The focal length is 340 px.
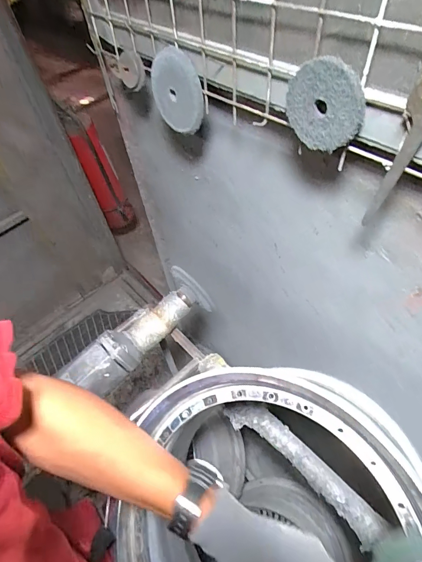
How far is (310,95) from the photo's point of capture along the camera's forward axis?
354 millimetres

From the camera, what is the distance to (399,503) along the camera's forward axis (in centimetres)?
36.8

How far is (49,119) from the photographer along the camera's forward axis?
1.142 m

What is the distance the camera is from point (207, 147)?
623 millimetres

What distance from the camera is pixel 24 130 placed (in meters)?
1.099

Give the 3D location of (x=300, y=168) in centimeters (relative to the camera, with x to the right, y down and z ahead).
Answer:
(13.4, -16.9, 50.6)

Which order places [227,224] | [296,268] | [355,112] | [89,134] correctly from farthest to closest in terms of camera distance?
[89,134] → [227,224] → [296,268] → [355,112]

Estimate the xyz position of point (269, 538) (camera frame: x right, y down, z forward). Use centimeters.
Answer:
(5.2, 23.2, 30.3)

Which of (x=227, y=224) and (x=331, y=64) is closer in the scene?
(x=331, y=64)

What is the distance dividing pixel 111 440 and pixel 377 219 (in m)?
0.416

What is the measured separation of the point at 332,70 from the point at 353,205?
0.623 feet

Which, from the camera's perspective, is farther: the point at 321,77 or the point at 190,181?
the point at 190,181

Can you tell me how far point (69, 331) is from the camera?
1.578m

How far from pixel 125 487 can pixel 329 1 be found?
1.625ft

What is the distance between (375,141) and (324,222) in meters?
0.187

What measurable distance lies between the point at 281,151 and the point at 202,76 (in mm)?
155

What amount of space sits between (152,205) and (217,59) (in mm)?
527

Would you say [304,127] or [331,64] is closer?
[331,64]

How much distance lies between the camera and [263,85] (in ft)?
1.363

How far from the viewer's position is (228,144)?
22.65 inches

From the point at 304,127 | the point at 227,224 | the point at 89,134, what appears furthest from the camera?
the point at 89,134

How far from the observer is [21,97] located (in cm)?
103.7

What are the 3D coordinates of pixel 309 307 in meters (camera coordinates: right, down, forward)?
(0.209, 0.056, 0.720)
